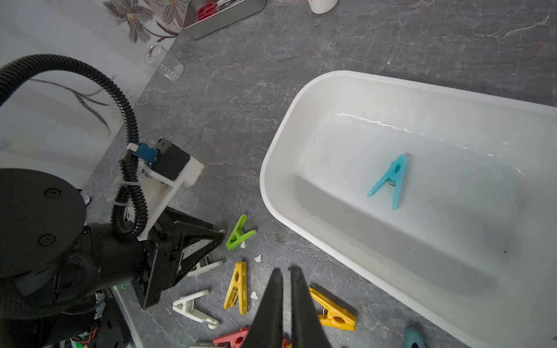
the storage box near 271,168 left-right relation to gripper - Left
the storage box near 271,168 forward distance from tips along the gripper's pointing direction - 0.14 metres
